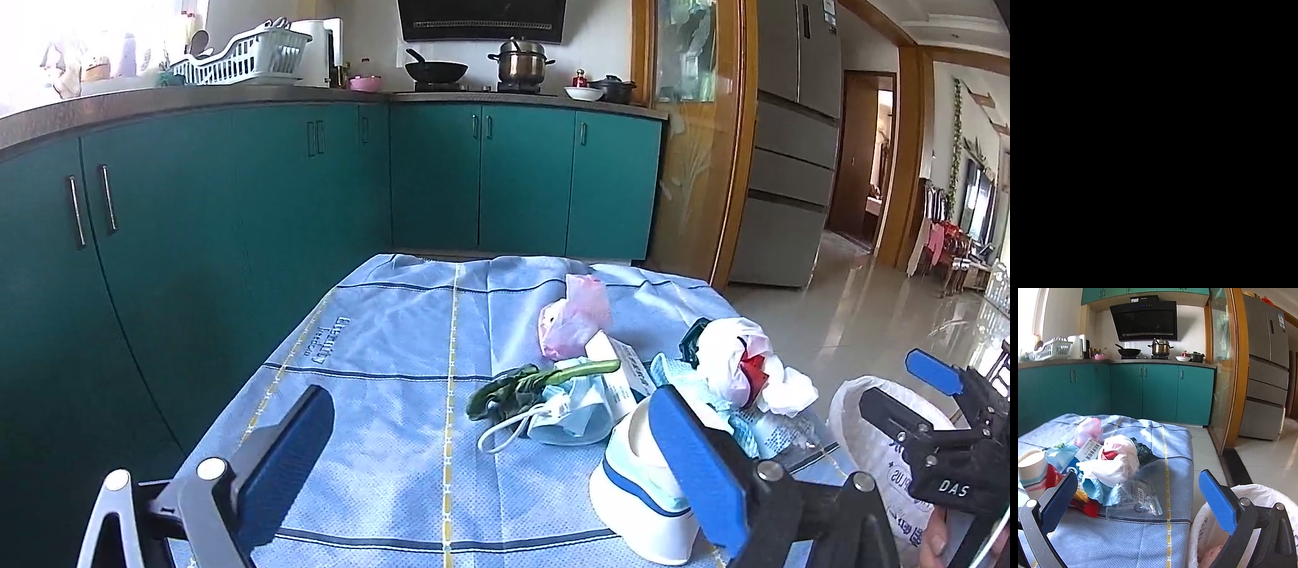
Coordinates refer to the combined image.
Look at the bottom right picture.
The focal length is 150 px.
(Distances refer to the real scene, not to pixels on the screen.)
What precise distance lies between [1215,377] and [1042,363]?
1704mm

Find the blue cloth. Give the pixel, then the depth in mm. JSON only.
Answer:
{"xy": [1118, 542], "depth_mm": 138}

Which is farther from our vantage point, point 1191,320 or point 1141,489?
point 1191,320

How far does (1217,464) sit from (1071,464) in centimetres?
113.8

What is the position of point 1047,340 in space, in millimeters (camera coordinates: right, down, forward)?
(-1178, -993, 1055)

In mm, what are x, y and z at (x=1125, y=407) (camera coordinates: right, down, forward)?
(-411, -261, 1835)

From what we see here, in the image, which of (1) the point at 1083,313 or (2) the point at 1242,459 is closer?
(2) the point at 1242,459

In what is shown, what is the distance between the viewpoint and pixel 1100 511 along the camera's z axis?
17.9 cm

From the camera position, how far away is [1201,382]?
63.42 inches

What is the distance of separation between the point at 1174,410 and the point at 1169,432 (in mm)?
1353

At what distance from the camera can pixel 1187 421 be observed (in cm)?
181.0

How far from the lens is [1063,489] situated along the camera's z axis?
75 mm

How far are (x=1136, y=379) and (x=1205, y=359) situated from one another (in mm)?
1016

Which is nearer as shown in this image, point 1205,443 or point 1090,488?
point 1090,488

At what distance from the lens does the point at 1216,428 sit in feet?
4.88

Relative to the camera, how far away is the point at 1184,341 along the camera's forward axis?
187.8 cm

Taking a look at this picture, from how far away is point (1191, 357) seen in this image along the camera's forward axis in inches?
65.05

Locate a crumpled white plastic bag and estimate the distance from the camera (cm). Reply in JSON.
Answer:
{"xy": [1118, 461], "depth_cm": 18.6}

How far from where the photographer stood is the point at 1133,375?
1.68 meters
